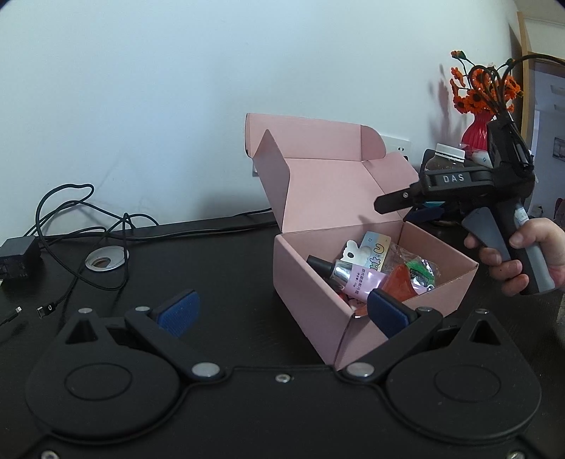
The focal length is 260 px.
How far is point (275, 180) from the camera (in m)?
0.24
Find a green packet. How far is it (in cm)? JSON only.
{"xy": [420, 268], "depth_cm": 24.3}
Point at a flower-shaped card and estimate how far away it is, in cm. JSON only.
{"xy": [371, 252], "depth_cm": 26.4}
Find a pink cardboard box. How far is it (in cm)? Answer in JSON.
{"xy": [311, 282], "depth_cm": 18.0}
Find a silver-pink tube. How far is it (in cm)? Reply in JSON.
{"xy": [350, 279], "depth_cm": 22.2}
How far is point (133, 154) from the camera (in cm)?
32.9
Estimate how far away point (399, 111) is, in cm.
55.1
